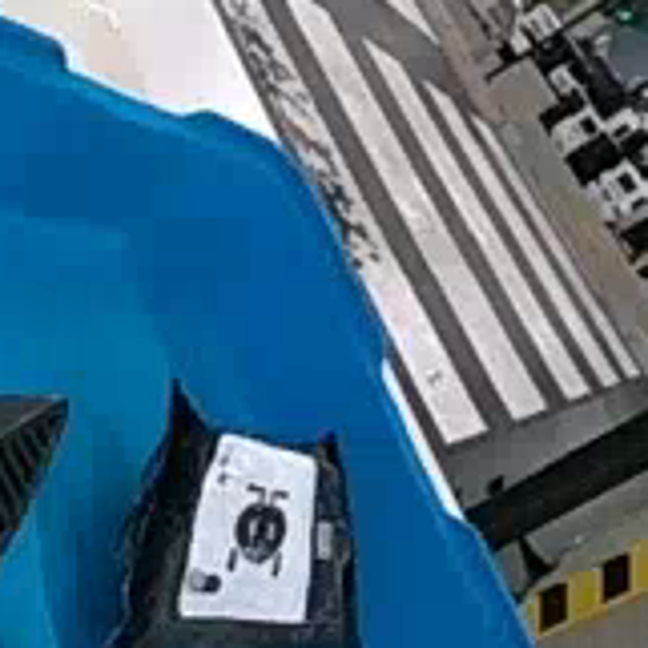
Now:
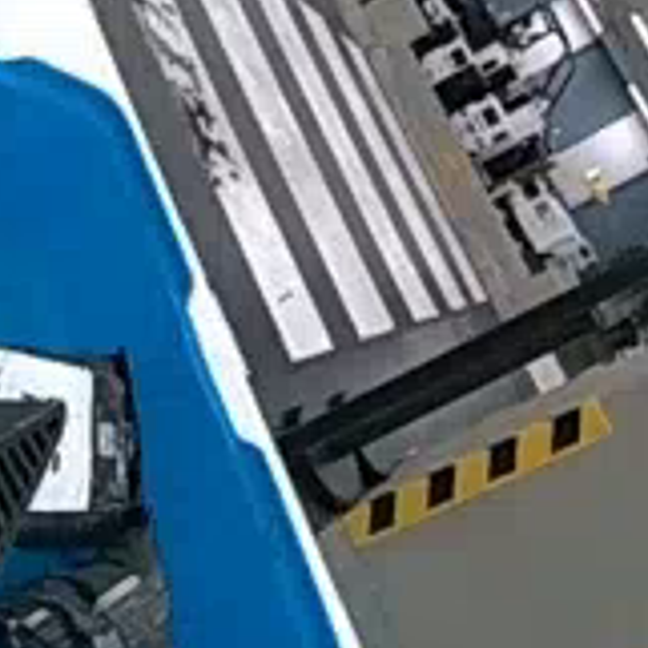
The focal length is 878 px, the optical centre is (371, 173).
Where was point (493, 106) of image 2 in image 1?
[628, 172]
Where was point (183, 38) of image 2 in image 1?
[317, 124]
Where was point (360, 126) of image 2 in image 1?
[495, 202]
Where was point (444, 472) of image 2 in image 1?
[617, 562]
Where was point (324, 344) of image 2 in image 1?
[477, 427]
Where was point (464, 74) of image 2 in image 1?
[596, 142]
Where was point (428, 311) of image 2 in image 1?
[580, 390]
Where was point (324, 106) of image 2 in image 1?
[458, 185]
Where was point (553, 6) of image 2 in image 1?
out of view
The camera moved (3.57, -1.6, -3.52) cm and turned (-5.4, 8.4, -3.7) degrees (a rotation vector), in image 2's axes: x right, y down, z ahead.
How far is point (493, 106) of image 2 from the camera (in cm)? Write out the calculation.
Match in image 1: (628, 172)
Lens distortion: small
Corrected for the turn = (628, 172) rotated by (5.4, -8.4, 3.7) degrees = (496, 102)
Disparity in y = 102 - 106 = -4 px, too small to triangulate
Depth ≈ 930.0 cm
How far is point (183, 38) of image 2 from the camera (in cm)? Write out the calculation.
Match in image 1: (317, 124)
Lens distortion: small
Corrected for the turn = (317, 124) rotated by (5.4, -8.4, 3.7) degrees = (191, 31)
Disparity in x = 191 - 183 = 8 px, too small to triangulate
Depth ≈ 328.8 cm
